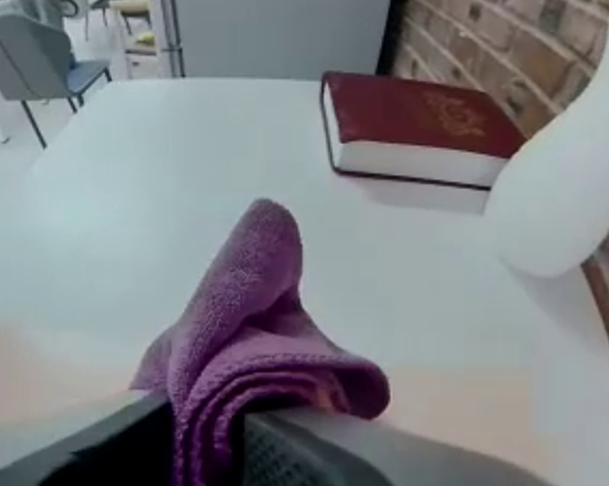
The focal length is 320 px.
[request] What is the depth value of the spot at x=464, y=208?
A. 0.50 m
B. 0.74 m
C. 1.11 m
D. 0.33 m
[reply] D.
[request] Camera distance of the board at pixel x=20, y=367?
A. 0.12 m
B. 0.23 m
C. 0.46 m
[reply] A.
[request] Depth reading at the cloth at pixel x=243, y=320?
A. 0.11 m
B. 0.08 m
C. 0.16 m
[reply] A.
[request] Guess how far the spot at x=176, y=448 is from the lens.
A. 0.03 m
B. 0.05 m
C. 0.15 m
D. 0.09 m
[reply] D.
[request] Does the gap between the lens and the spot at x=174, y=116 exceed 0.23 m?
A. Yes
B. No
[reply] A.
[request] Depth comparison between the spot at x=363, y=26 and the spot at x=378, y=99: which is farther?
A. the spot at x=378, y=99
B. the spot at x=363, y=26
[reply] B.
